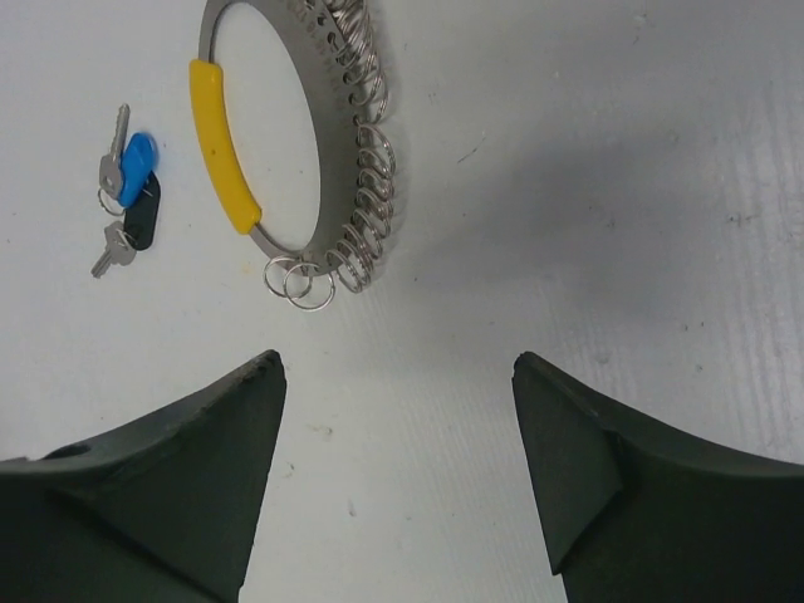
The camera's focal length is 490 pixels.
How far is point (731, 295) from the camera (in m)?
0.154
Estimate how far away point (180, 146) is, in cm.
24.6
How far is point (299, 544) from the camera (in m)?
0.294
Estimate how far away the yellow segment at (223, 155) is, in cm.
22.1
